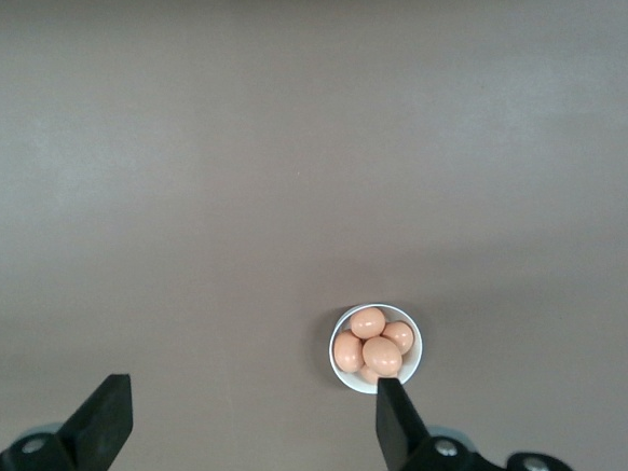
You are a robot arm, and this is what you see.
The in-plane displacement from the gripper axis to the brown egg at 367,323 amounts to 11.7 cm to the right and 9.3 cm down.
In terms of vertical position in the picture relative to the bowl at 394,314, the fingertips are further down.
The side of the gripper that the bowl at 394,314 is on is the right.
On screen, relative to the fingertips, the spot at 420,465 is lower.
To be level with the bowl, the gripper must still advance 37.5 cm.
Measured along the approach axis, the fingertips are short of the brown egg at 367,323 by 34.8 cm.
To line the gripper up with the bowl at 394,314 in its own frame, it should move 15.8 cm to the right and 8.9 cm down.
